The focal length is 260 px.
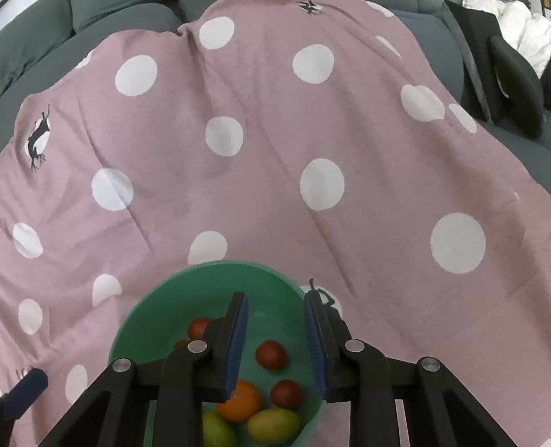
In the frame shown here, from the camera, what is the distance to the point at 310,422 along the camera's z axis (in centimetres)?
11.7

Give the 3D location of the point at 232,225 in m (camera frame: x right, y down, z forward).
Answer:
(-0.065, 0.002, 0.388)

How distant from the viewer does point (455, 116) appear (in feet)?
0.83

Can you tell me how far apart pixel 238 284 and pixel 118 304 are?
20.6 centimetres

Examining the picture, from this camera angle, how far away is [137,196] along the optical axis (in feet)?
1.14

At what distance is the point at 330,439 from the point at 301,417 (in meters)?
0.04

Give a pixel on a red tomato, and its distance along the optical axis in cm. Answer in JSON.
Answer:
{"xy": [271, 355], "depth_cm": 21.2}

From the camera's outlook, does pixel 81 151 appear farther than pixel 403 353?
Yes

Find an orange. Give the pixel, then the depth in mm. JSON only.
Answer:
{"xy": [240, 402], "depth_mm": 173}

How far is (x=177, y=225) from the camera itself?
390mm

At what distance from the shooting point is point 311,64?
32.9 cm

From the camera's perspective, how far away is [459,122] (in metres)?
0.25

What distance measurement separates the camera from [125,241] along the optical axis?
0.36 m

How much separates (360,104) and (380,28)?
21.7 cm

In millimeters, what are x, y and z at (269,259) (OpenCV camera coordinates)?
(-8, 49, 345)

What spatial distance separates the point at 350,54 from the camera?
12.43 inches

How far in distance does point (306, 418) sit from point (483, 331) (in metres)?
0.20

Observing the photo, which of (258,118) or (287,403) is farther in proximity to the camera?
(258,118)

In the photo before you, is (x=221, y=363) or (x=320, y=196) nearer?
(x=221, y=363)
